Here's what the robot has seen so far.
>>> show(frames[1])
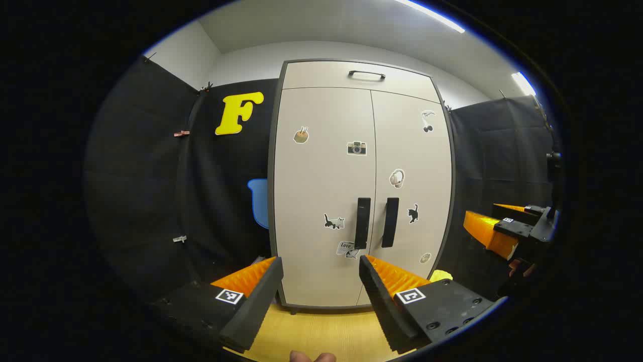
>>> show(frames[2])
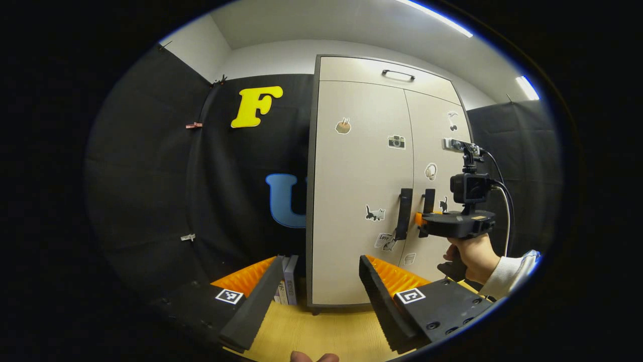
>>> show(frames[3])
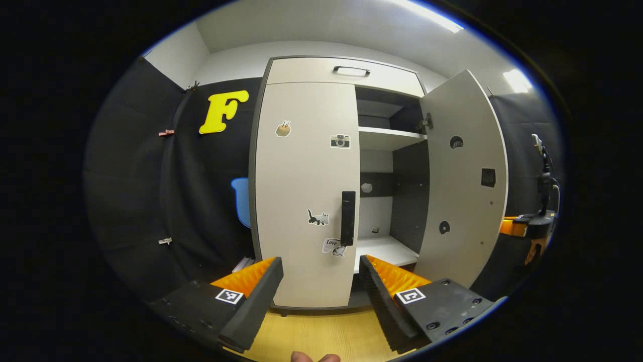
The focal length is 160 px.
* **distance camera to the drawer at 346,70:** 374 mm
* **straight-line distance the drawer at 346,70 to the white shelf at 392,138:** 286 mm
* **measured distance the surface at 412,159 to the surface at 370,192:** 259 mm
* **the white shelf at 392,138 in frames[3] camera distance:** 473 mm
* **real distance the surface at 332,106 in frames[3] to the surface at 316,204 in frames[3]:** 282 mm
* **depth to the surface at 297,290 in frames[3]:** 381 mm
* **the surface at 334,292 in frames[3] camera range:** 393 mm
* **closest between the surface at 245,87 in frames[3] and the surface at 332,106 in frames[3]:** the surface at 332,106 in frames[3]
